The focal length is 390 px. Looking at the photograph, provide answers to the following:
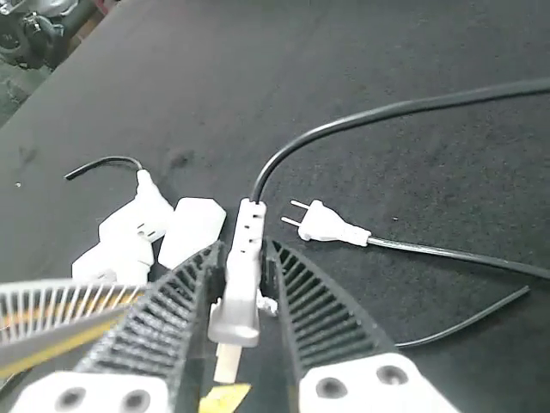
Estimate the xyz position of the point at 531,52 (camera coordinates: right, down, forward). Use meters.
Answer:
(0.166, -0.094, 0.247)

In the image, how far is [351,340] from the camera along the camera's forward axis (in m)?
0.088

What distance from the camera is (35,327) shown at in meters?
0.128

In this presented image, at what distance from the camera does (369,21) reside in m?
0.339

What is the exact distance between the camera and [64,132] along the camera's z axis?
47.6cm

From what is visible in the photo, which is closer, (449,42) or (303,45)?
(449,42)

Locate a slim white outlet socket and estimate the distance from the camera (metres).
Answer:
[239,284], 0.119 metres

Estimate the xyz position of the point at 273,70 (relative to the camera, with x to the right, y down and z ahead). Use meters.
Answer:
(0.003, -0.120, 0.360)

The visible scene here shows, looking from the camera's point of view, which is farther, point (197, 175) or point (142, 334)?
point (197, 175)

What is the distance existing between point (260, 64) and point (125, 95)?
0.607 ft

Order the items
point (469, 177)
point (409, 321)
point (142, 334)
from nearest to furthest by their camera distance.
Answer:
point (142, 334) < point (409, 321) < point (469, 177)

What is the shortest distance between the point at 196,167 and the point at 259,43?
158 mm

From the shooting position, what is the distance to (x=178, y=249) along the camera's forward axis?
25.6cm

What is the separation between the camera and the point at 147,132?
0.395 metres

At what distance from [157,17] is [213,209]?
416 millimetres

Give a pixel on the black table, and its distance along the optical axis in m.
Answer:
(430, 43), 0.292 m

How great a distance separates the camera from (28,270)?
34.9 cm

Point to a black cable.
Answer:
(404, 105)

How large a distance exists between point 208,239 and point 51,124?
1.213 ft

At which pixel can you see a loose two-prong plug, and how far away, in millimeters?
(325, 224), 231 millimeters

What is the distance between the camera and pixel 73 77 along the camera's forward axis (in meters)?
0.565
